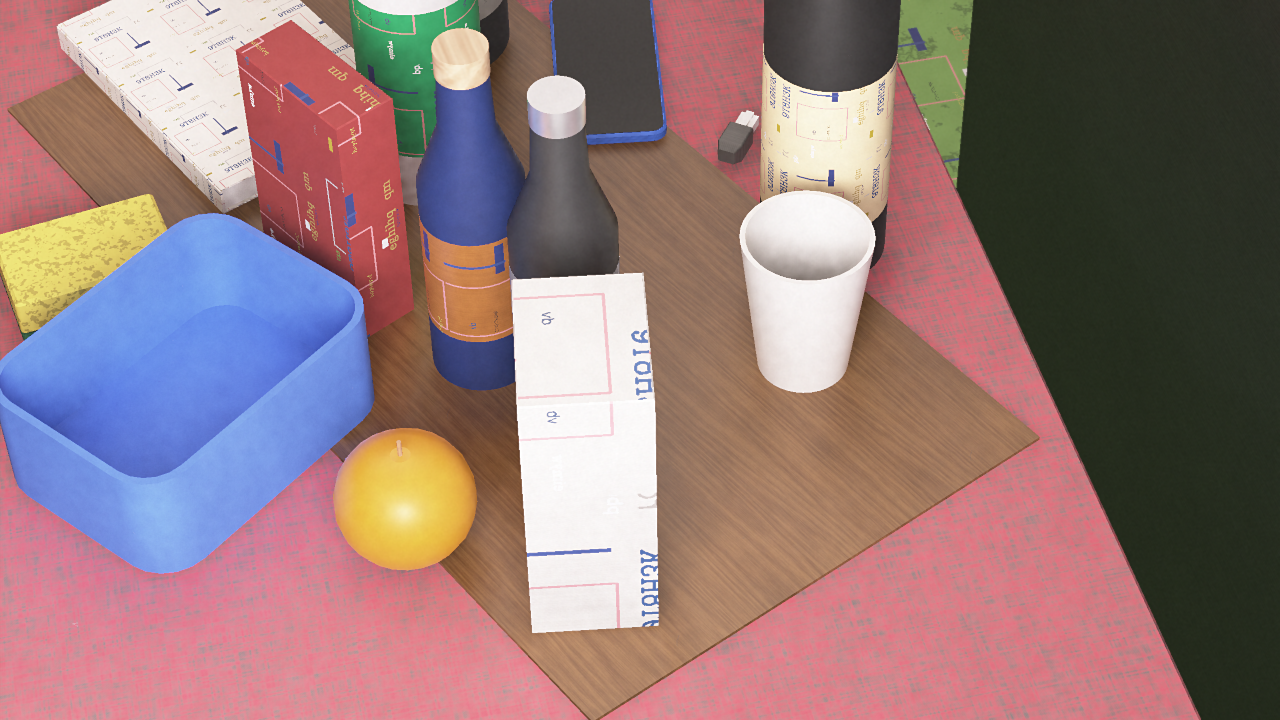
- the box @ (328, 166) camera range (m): 1.55
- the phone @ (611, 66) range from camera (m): 1.80
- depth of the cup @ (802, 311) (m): 1.55
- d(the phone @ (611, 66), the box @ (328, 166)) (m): 0.30
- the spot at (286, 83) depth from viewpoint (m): 1.55
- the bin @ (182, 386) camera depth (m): 1.61
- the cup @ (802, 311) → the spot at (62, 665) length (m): 0.44
